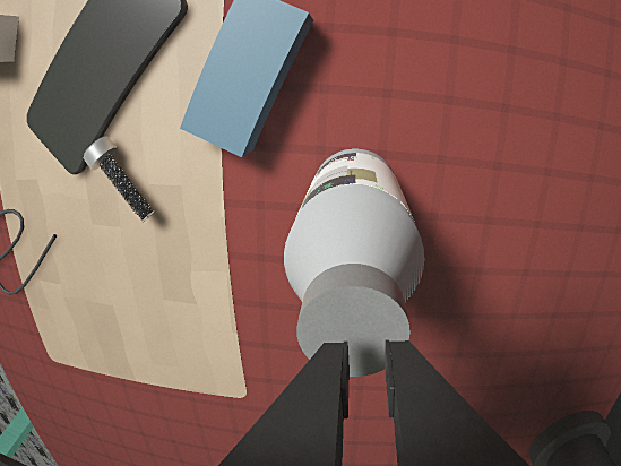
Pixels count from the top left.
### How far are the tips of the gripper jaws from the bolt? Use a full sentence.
The gap from the gripper tips to the bolt is around 0.214 m.

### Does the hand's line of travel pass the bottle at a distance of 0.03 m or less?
yep

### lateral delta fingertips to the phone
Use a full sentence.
Centering the tool tip on the phone calls for a sideways translation of 0.165 m left.

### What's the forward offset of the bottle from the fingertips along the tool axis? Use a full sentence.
The fingertips would come level with the bottle after a forward move of 0.035 m.

